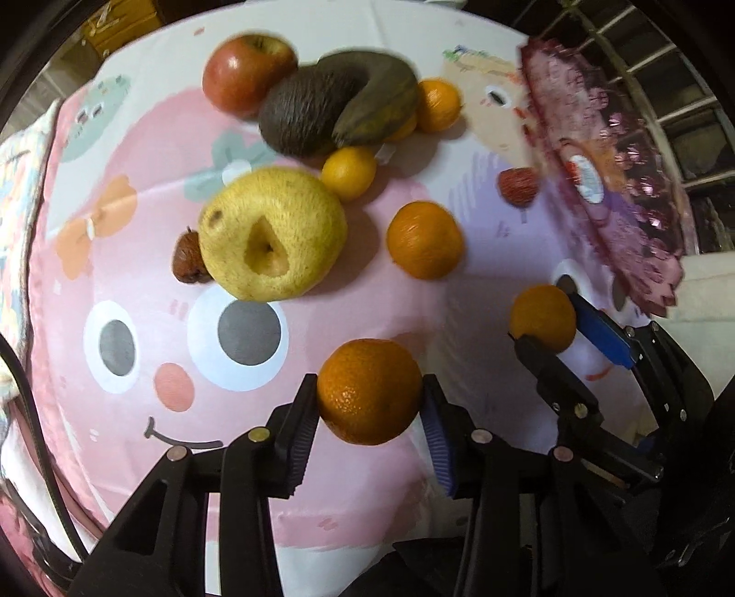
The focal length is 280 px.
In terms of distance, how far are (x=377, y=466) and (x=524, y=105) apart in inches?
13.78

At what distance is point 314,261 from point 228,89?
0.128 m

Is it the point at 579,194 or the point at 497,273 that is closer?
the point at 579,194

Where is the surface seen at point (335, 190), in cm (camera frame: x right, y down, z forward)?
(-1.8, -6.8, 14.9)

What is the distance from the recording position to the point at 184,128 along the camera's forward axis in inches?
5.84

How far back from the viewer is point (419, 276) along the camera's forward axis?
0.154 metres

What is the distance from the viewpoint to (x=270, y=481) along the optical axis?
0.064 metres

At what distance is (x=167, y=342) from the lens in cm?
15.2

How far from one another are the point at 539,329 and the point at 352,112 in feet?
0.457

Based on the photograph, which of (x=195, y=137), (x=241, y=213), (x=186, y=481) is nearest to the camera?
(x=186, y=481)

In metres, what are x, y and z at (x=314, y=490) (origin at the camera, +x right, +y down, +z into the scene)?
(-0.036, 0.125, 0.167)

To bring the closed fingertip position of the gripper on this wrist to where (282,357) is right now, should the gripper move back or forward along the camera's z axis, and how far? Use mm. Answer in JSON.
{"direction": "forward", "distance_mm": 34}

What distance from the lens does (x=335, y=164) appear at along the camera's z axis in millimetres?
142

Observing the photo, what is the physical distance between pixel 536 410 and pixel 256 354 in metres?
0.218

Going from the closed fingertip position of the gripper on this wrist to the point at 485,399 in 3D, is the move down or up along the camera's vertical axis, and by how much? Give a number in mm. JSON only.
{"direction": "down", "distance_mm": 29}

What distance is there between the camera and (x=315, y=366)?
0.167 metres

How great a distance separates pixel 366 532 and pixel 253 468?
175mm

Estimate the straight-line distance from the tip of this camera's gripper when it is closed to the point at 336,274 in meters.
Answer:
0.071

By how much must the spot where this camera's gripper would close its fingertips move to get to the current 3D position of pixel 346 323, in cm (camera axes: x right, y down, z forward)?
(-1.2, -2.7, 3.9)

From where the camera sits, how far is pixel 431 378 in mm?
114

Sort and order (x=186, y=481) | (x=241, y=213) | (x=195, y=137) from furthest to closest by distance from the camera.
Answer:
1. (x=195, y=137)
2. (x=241, y=213)
3. (x=186, y=481)

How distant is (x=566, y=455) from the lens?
0.200 feet

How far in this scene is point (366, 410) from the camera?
0.326 ft

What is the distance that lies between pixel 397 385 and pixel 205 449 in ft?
0.488

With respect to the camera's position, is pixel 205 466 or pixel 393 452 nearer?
pixel 205 466

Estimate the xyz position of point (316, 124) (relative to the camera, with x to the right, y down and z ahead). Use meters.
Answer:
(-0.025, -0.094, 0.119)

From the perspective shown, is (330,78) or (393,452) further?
(393,452)
